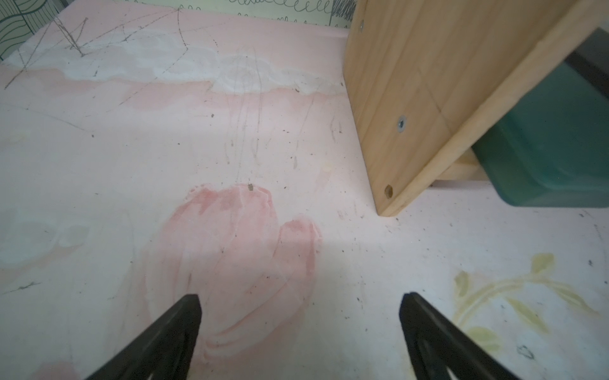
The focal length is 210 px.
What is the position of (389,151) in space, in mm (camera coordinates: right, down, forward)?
(66, -23, 159)

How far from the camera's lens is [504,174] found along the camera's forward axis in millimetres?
105

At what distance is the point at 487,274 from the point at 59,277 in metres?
0.280

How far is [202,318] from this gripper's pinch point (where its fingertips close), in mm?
67

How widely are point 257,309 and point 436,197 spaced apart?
6.56 inches

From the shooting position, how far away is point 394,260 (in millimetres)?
153

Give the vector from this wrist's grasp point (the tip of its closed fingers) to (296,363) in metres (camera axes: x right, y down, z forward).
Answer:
(-0.002, 0.042, 0.022)

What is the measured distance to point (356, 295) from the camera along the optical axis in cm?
13.9

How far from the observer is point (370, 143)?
189 millimetres

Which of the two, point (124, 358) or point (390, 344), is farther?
point (390, 344)

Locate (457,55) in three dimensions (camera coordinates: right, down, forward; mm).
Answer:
(73, -56, 99)

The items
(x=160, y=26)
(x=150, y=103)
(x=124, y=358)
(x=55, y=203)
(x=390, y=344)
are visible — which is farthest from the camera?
(x=160, y=26)

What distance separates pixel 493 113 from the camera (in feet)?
0.290

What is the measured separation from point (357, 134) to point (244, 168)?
11.6 centimetres

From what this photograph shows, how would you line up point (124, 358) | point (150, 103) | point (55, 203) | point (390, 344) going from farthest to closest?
point (150, 103)
point (55, 203)
point (390, 344)
point (124, 358)

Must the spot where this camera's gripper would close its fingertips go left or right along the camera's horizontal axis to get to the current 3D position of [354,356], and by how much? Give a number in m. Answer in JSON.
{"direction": "right", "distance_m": 0.031}

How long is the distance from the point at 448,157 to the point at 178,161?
7.44 inches

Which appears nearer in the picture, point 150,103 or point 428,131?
point 428,131

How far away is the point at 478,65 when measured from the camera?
90mm

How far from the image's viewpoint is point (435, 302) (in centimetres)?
14.1

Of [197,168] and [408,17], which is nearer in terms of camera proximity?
[408,17]

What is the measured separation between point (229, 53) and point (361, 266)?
27.0cm

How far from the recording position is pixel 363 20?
0.207 meters

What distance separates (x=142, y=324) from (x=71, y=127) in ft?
0.565

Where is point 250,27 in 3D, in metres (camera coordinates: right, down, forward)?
(-0.071, -0.210, 0.304)

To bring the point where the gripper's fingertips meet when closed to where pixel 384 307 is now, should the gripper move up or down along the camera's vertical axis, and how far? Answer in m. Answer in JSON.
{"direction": "down", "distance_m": 0.023}

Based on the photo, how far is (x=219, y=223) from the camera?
153mm
